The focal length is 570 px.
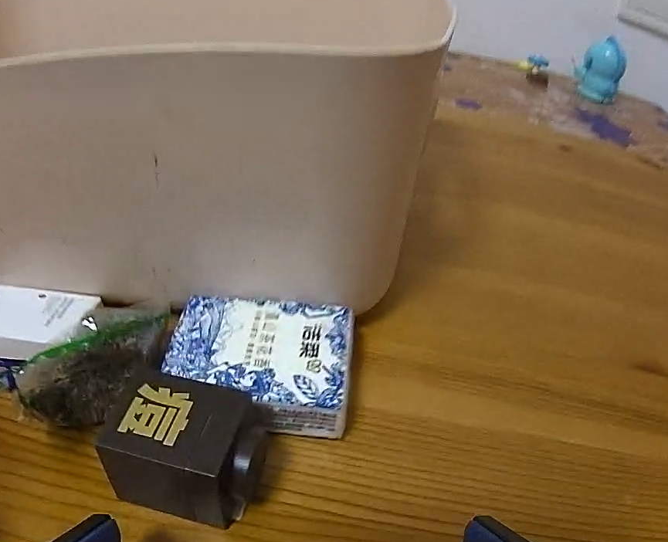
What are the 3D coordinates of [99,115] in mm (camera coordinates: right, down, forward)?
(-69, -50, 161)

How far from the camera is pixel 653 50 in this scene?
0.536 m

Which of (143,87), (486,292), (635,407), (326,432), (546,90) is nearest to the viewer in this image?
(143,87)

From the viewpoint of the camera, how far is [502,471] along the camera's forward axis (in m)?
0.178

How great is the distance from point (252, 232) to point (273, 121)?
0.138ft

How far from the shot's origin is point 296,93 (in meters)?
0.155

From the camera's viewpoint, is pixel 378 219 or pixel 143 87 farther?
pixel 378 219

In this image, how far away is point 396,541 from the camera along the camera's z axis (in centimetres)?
15.6

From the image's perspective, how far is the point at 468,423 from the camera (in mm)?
194

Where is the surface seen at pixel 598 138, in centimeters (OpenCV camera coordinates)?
(21.5, -11.7, 43.2)

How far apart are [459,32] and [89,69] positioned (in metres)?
0.511

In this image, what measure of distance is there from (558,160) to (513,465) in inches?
10.46

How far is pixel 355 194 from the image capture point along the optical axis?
0.179m

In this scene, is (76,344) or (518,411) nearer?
(76,344)

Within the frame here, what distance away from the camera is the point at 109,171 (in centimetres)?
17.5

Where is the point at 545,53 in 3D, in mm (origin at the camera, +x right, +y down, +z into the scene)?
(227, -245, 568)

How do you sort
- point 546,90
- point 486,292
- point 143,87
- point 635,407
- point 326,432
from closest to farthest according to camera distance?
point 143,87 < point 326,432 < point 635,407 < point 486,292 < point 546,90

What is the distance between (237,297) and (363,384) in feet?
0.182

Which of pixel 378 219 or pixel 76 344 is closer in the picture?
pixel 76 344

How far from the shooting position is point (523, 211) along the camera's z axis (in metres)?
0.316

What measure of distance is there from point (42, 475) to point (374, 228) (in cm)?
13.8

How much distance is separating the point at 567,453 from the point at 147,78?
18.2cm

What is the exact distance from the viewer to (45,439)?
0.574 ft
